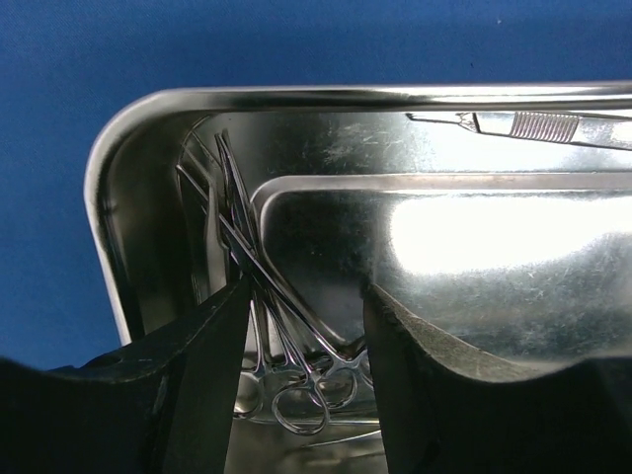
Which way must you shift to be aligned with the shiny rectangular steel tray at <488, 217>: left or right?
Right.

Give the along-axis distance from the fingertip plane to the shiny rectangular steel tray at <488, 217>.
Around 18 mm.

